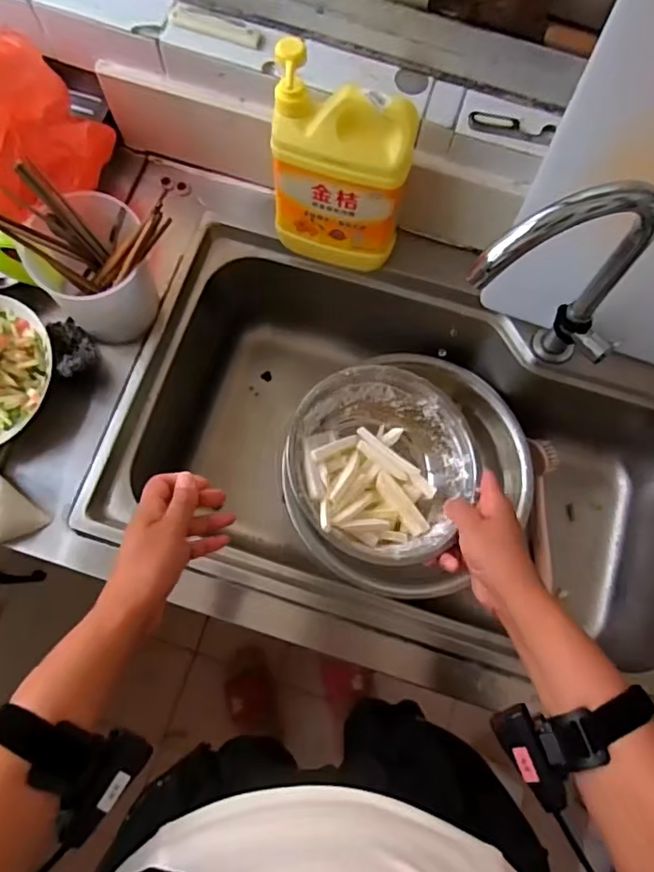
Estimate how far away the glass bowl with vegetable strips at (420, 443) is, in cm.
54.9
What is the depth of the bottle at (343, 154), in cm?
65.1
